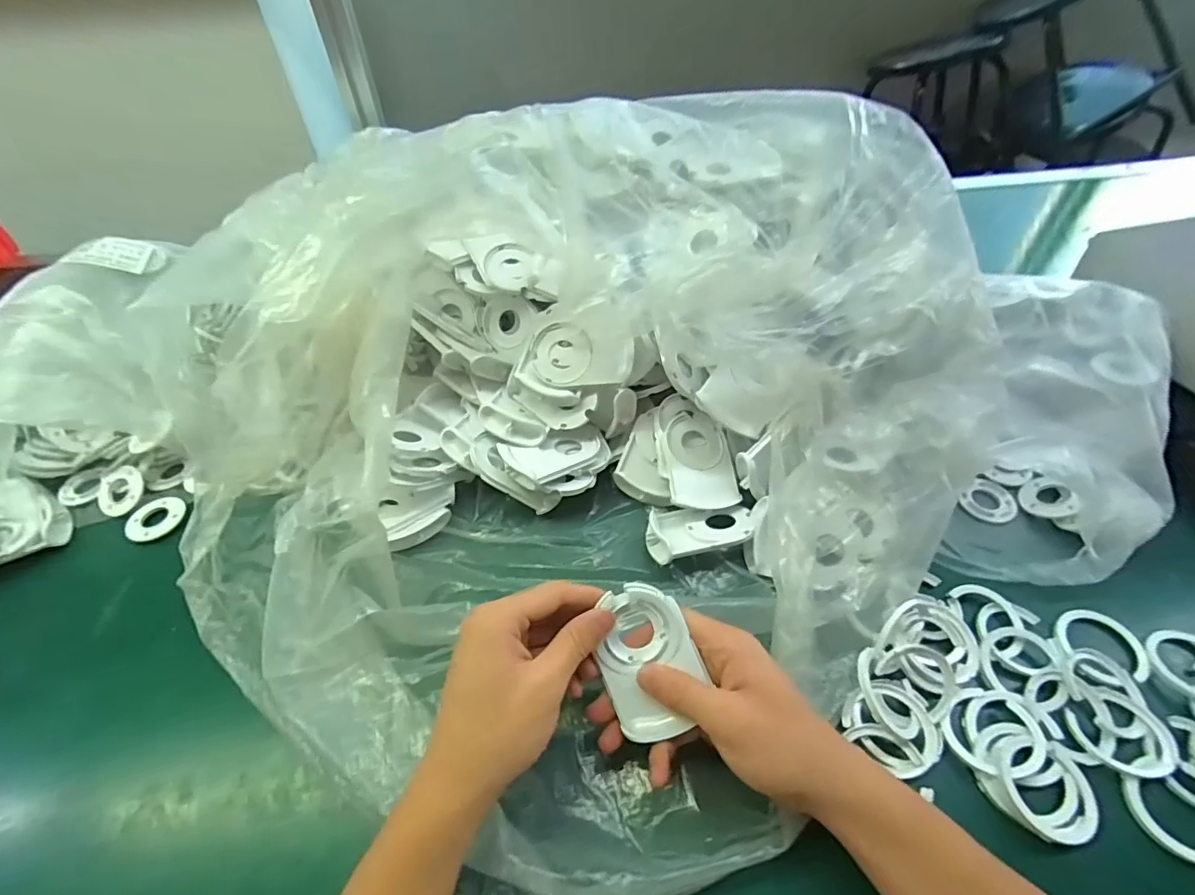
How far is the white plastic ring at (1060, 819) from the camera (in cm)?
29.5
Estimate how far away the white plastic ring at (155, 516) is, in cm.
45.2
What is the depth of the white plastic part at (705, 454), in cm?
42.8
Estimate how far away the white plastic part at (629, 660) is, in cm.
30.4
